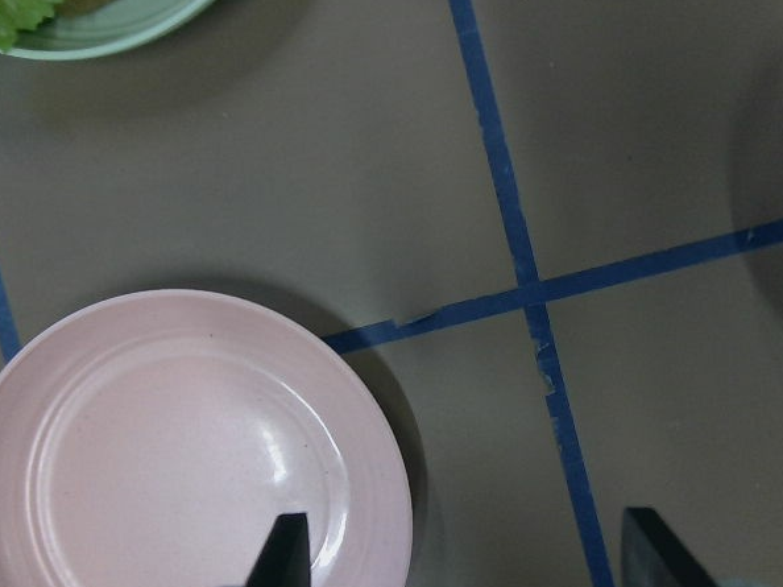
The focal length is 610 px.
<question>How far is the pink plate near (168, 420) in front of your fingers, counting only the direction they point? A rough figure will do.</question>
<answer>The pink plate near (168, 420) is 0.12 m ahead.</answer>
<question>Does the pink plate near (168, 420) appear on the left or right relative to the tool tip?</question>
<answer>From what I can see, left.</answer>
